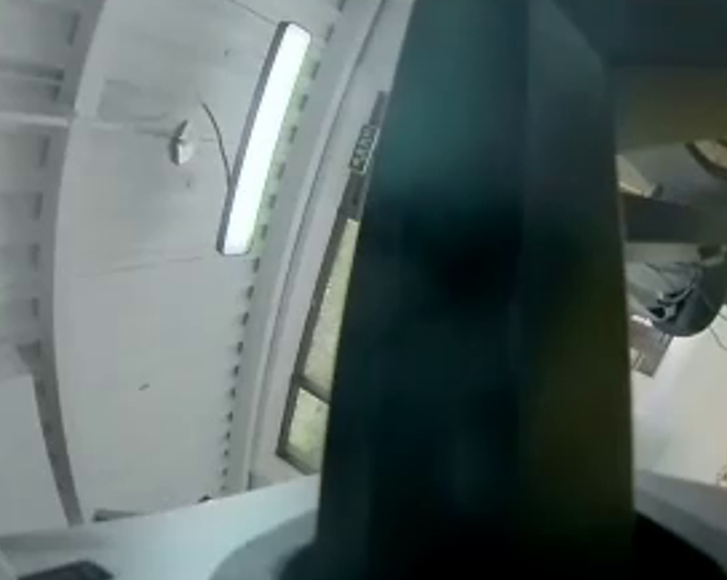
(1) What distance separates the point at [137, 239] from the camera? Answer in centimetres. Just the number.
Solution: 208.6
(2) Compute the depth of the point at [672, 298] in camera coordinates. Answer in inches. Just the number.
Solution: 34.9
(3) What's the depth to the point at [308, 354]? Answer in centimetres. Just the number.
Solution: 351.7
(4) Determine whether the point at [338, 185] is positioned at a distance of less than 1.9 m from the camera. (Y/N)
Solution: N.
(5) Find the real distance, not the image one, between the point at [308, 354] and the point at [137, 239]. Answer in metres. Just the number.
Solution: 1.770
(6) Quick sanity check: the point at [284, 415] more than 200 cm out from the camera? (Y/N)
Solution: Y.
